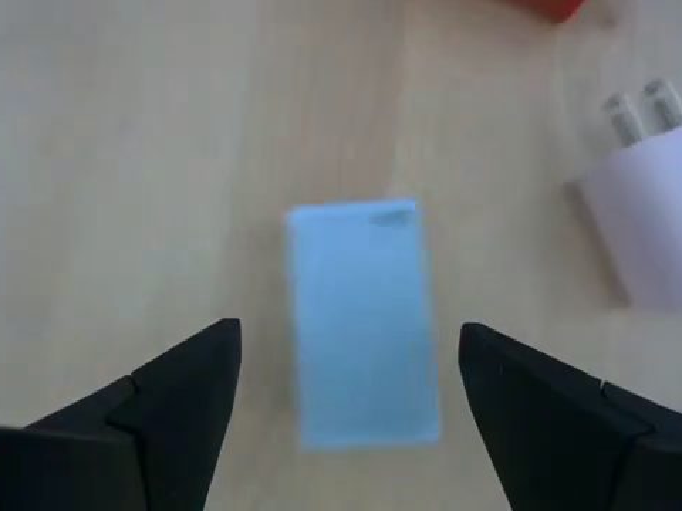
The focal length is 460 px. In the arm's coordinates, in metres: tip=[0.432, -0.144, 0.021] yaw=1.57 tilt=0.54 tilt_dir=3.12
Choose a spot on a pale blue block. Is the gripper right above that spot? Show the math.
Pale blue block: at (364, 320)
Going straight down, the gripper lands at: (345, 340)
Offset right in the image ≈ 0.005 m
Offset up in the image ≈ 0.006 m
Image right, in the arm's axes = (cos(yaw), sin(yaw)) = (cos(1.57), sin(1.57)) = (0.001, 1.000)
Image up, in the arm's axes = (-sin(yaw), cos(yaw)) = (-1.000, 0.001)
Move = offset right × image right + offset up × image up = 0.005 × (0.001, 1.000) + 0.006 × (-1.000, 0.001) = (-0.006, 0.005) m
Goal = tip + move = (0.432, -0.144) + (-0.006, 0.005) = (0.426, -0.139) m
Distance to move = √((-0.006)² + 0.005²) = 0.008 m
Lined up (within 0.02 m)? 0.008 < 0.02, so yes
